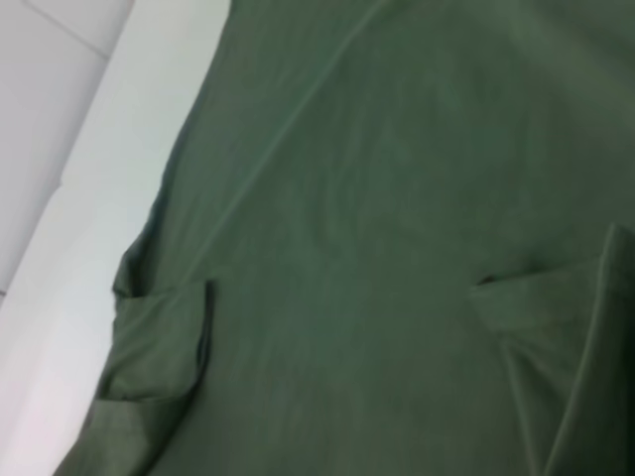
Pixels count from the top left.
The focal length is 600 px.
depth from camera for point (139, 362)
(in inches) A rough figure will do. 17
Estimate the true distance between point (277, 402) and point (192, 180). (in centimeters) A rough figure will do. 26
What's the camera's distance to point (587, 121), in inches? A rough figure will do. 10
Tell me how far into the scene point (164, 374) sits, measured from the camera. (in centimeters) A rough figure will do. 41
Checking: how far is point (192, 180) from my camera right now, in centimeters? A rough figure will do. 52
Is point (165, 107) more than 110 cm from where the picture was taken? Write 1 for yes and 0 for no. 0
